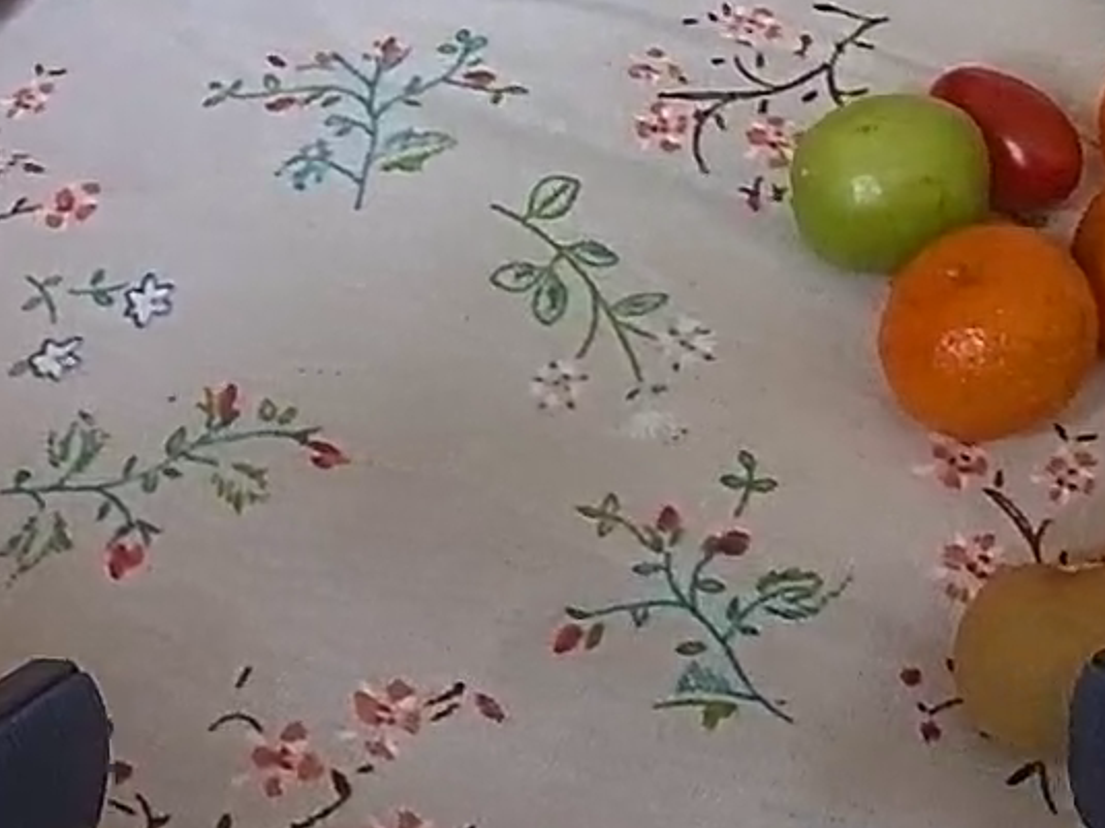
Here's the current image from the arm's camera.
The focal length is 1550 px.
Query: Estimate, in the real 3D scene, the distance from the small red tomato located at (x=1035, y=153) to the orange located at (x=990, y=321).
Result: 48mm
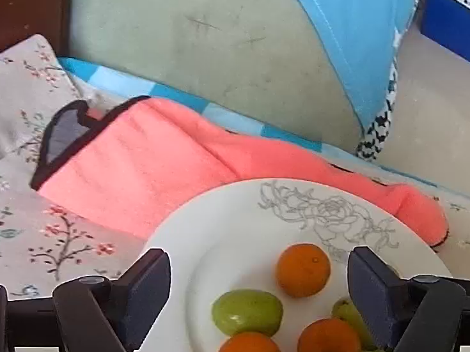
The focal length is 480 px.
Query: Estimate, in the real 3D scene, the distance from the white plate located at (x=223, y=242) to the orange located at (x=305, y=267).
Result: 54mm
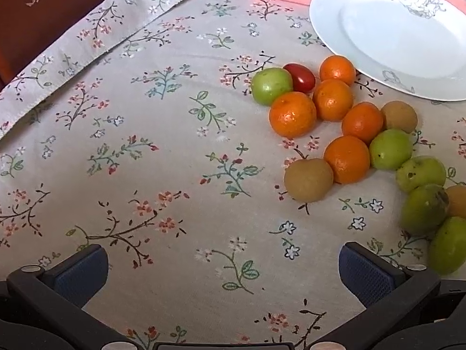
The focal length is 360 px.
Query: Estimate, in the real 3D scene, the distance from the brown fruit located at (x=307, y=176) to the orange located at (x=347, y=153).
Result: 32mm
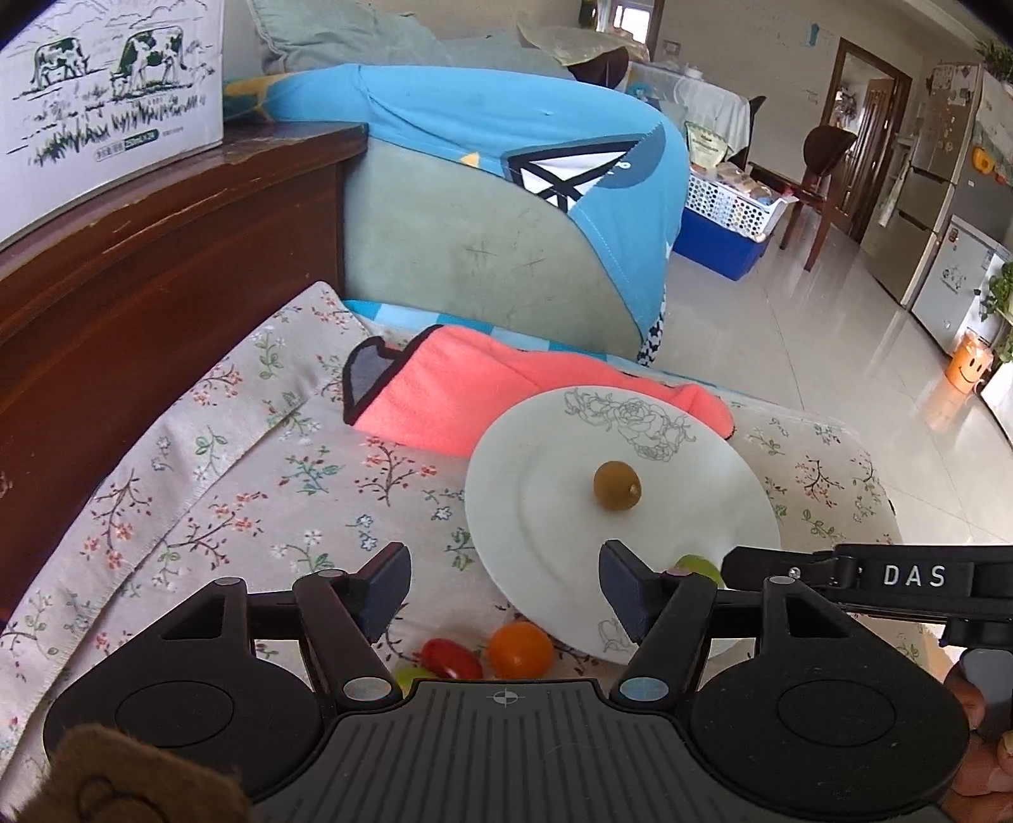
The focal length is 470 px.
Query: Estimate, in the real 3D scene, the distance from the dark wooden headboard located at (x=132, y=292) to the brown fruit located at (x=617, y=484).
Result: 321mm
